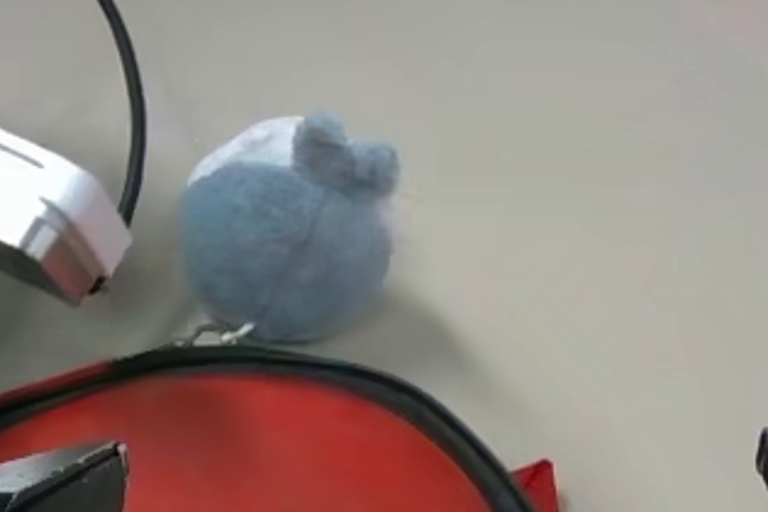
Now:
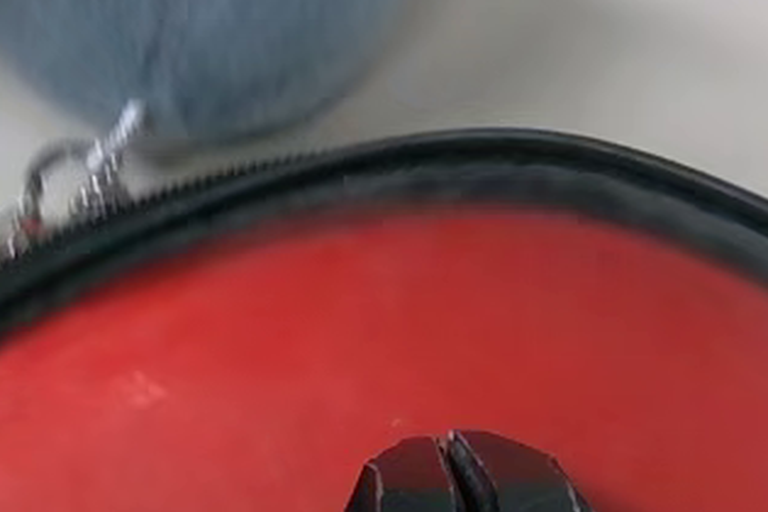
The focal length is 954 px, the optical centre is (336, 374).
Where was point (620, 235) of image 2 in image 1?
[395, 410]
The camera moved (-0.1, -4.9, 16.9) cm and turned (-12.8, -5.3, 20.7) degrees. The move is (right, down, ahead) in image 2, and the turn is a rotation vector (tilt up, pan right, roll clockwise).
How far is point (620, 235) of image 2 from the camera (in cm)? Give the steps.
Match in image 1: (395, 410)
Lens distortion: small
With the camera's turn undone = (395, 410) rotated by (12.8, 5.3, -20.7) degrees = (455, 158)
Disparity in x = 455 - 620 = -165 px
Pixels from centre = 455 - 336 = 119 px
Depth = (focal length · move right - pixels from centre · move ahead) / disparity = (954 · (-0.1) - 119 · 16.9) / (-165) = (-95.4 - 2011.1) / (-165) = -2106.5 / (-165) = 12.8 cm
